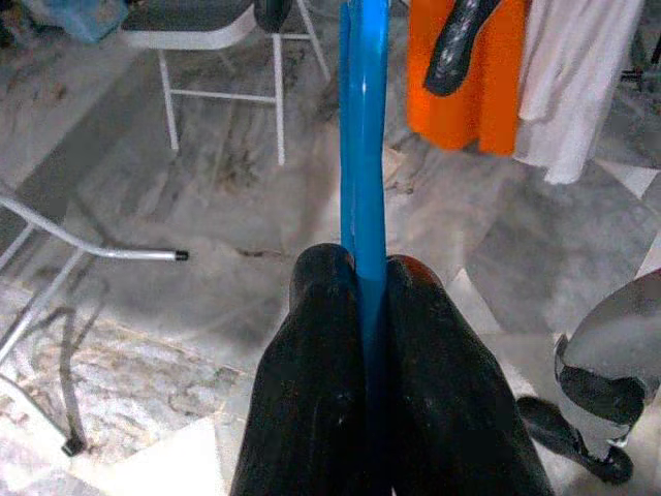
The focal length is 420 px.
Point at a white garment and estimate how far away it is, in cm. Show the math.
Location: (576, 38)
Endpoints: (521, 68), (611, 96)
Span in pixels = sqrt((611 - 521)^2 + (96 - 68)^2) = 94 px
Actual span: about 18.2 cm
Distance = focal length * actual span / span in pixels = 420 * 18.2 / 94 = 81.3 cm
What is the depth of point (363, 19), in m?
0.074
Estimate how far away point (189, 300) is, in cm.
102.6
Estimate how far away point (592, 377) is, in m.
0.429
